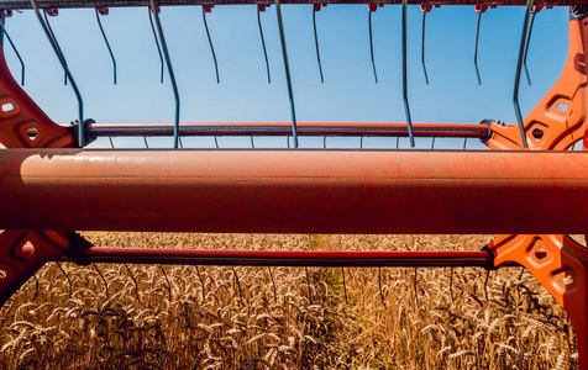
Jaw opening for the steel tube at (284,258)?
around 0.05 m
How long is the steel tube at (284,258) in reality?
around 1.45 m
